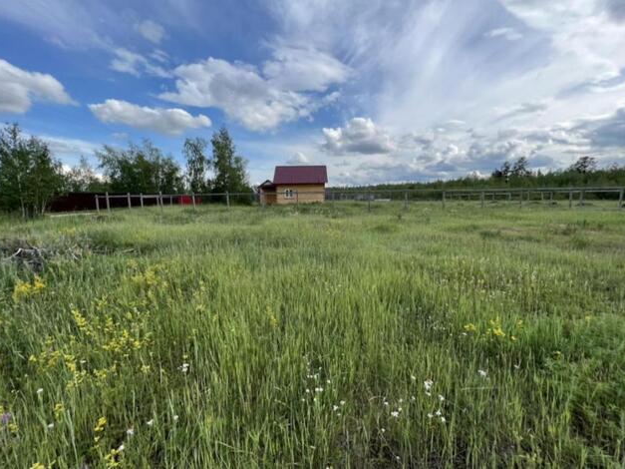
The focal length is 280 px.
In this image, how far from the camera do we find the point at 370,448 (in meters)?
1.52

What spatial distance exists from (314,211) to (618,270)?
16.2 metres

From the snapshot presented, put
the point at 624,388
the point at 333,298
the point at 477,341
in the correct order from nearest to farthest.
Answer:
the point at 624,388, the point at 477,341, the point at 333,298

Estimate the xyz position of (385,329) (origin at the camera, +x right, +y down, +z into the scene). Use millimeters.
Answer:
(692, 905, 2663)

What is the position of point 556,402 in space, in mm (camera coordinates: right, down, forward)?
(1573, 1083, 1801)

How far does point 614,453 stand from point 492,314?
4.83 ft

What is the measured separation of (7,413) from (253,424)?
131cm

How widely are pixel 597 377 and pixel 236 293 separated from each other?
3182mm

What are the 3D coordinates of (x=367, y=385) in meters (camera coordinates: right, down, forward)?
(0.39, 1.06, 1.97)

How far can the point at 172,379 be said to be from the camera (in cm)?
197

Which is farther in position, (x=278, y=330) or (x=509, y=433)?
(x=278, y=330)

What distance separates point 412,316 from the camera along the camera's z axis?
9.81 ft

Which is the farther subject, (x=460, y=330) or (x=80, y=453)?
(x=460, y=330)

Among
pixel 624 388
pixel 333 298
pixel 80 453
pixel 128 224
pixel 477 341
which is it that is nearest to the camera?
pixel 80 453

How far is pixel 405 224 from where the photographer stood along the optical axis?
39.8 feet

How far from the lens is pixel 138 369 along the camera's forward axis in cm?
208

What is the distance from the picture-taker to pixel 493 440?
5.04 ft

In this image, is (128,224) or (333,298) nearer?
(333,298)

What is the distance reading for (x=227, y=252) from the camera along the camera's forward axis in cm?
567

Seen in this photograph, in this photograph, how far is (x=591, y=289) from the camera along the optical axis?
3817 millimetres

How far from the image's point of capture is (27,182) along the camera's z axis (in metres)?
16.5

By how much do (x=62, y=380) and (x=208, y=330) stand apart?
3.23ft

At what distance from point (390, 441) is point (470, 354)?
3.66 ft
